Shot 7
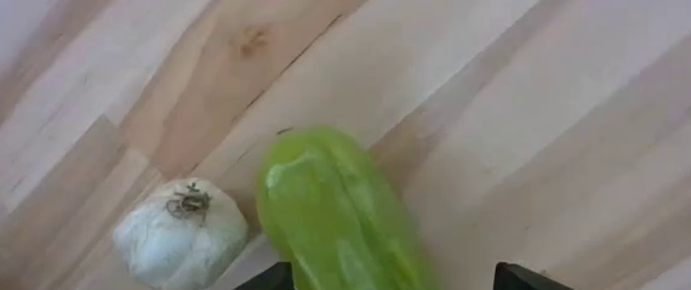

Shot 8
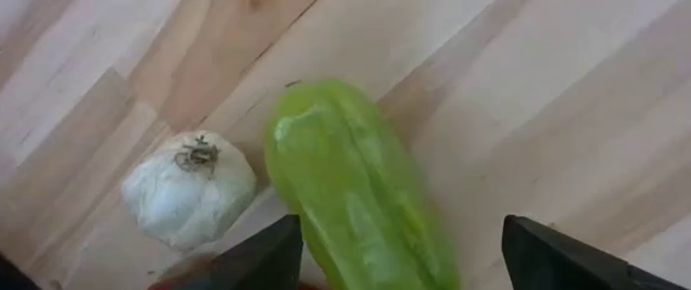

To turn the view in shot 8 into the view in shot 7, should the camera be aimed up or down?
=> Up.
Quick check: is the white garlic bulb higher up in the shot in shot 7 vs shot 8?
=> No.
